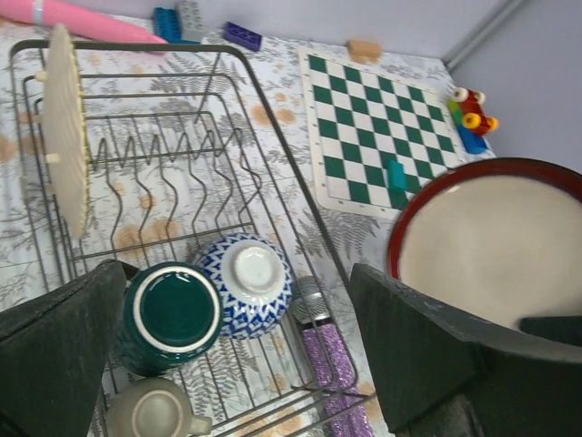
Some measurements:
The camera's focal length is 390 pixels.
Looking at a transparency of this image from its reverse side, is the plate seen at (506, 238) to the left or right?
left

Where would you grab the plate seen at (506, 238), its left or right side, to pull it out toward the nearest side edge of the image?
right

If this image were displayed normally, would the part of the dish rack seen at (196, 177) show up on the right or left half?
left

